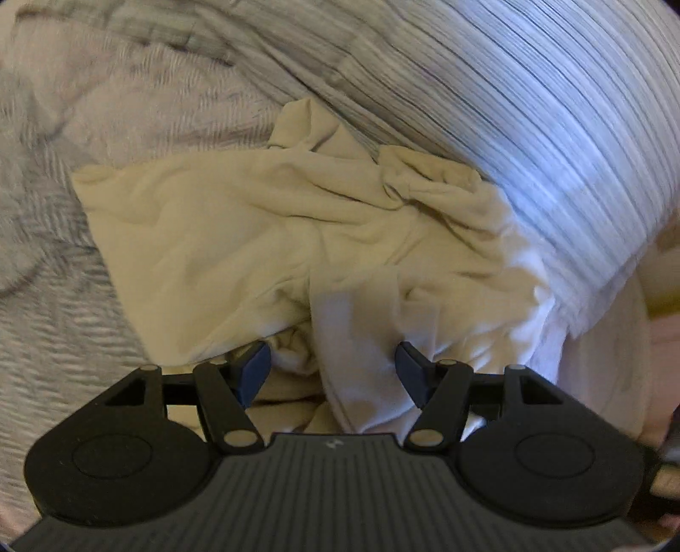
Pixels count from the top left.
Question: Please give distance of pixel (555, 479) from pixel (149, 412). In cm, please. Digits only.
Answer: 9.0

Question: Depth of the cream garment at pixel (263, 238) from the viewer in cm? Digits only.
Answer: 18.0

Question: What depth does the camera see the striped pillow at pixel (530, 128) at in cm? Digits only.
Answer: 19.3

Question: Quick one: how much further out is pixel (287, 367) than pixel (555, 479) in cm? Digits only.
Answer: 12.5

Question: Is pixel (538, 129) in excess of 9 cm from the lens? Yes or no?
Answer: Yes

Question: Estimate, in the real 3D scene, the distance from the cream garment at pixel (263, 238) to the striped pillow at pixel (530, 128). In cm, please. Digits only.
Answer: 21.4

Question: Need the closer of pixel (149, 412) and pixel (158, 71) to the camera.
Answer: pixel (149, 412)

Question: How far away from the viewer does pixel (355, 209) sit in cm? Digits only.
Answer: 20.5

